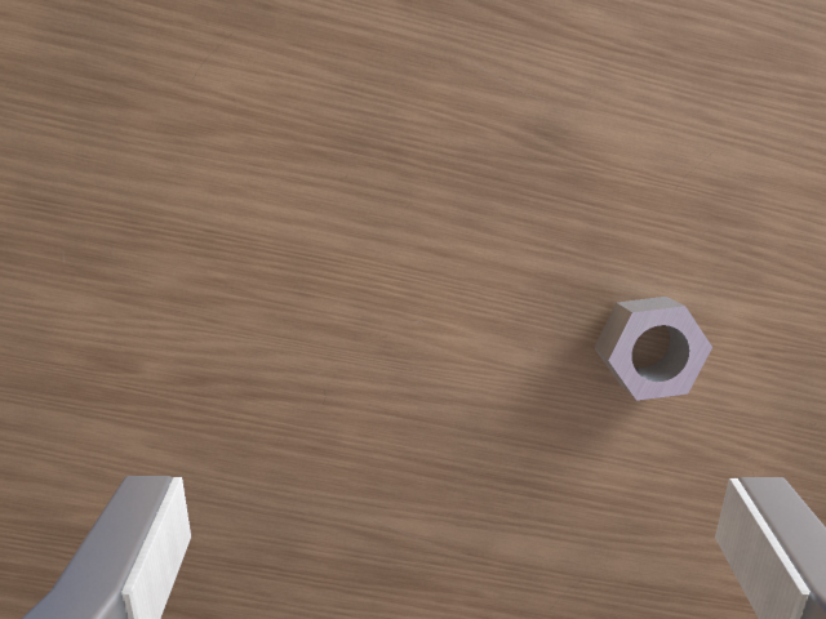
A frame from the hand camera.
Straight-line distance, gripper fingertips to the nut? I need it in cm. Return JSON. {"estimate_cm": 14.9}
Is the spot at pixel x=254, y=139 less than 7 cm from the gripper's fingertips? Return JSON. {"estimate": false}
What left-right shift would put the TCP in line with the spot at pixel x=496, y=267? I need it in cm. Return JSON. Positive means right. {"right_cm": 2.2}
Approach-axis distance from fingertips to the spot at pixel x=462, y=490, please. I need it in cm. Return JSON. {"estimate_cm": 11.0}
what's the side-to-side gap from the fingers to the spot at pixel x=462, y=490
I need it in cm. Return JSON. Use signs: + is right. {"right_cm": 1.1}
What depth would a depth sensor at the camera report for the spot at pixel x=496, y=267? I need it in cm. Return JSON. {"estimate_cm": 26.3}
